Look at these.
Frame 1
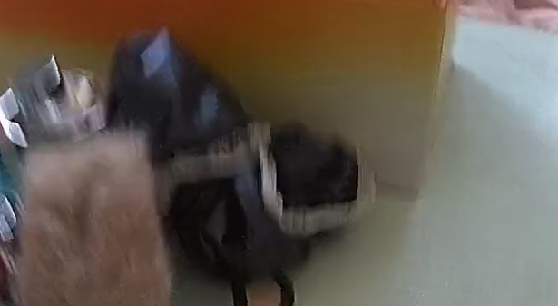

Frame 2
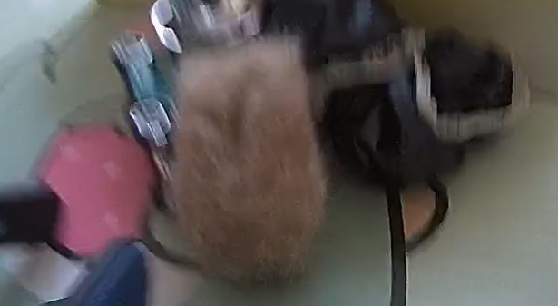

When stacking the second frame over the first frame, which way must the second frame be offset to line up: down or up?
down
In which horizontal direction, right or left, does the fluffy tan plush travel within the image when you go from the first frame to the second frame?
right
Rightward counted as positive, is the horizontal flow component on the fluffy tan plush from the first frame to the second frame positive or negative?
positive
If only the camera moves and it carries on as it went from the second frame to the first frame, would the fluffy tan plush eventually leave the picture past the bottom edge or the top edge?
the bottom edge
